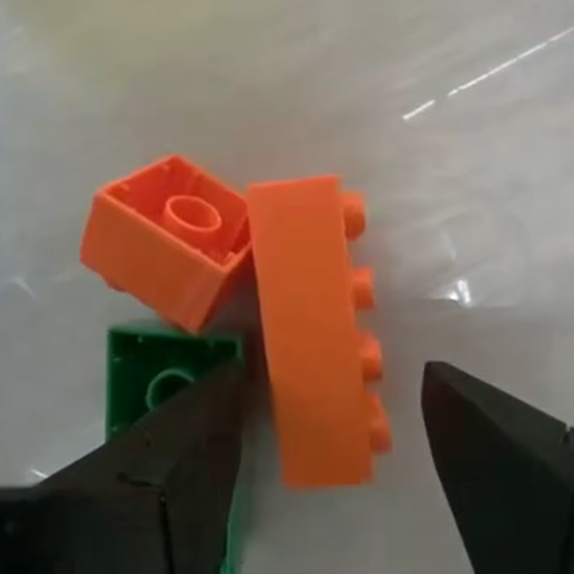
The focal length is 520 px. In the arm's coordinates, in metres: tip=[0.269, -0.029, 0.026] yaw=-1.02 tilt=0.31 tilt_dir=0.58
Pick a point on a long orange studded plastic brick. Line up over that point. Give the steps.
Long orange studded plastic brick: pixel (316, 332)
Where the gripper would land: (336, 381)
Offset right in the image ≈ -0.004 m
Offset up in the image ≈ 0.011 m
Image right, in the arm's axes = (cos(yaw), sin(yaw)) = (cos(-1.02), sin(-1.02)) = (0.523, -0.852)
Image up, in the arm's axes = (-sin(yaw), cos(yaw)) = (0.852, 0.523)
Move = offset right × image right + offset up × image up = -0.004 × (0.523, -0.852) + 0.011 × (0.852, 0.523) = (0.007, 0.009) m
Goal = tip + move = (0.269, -0.029) + (0.007, 0.009) = (0.276, -0.020) m
Distance to move = √(0.007² + 0.009²) = 0.011 m
Lined up before moving (within 0.02 m)? 0.011 < 0.02, so yes
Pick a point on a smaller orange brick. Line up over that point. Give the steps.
Smaller orange brick: pixel (166, 239)
Where the gripper would land: (336, 381)
Offset right in the image ≈ -0.034 m
Offset up in the image ≈ 0.030 m
Image right, in the arm's axes = (cos(yaw), sin(yaw)) = (cos(-1.02), sin(-1.02)) = (0.523, -0.852)
Image up, in the arm's axes = (-sin(yaw), cos(yaw)) = (0.852, 0.523)
Move = offset right × image right + offset up × image up = -0.034 × (0.523, -0.852) + 0.030 × (0.852, 0.523) = (0.008, 0.045) m
Goal = tip + move = (0.269, -0.029) + (0.008, 0.045) = (0.277, 0.016) m
Distance to move = √(0.008² + 0.045²) = 0.046 m
Lined up before moving (within 0.02 m)? 0.046 ≥ 0.02, so no
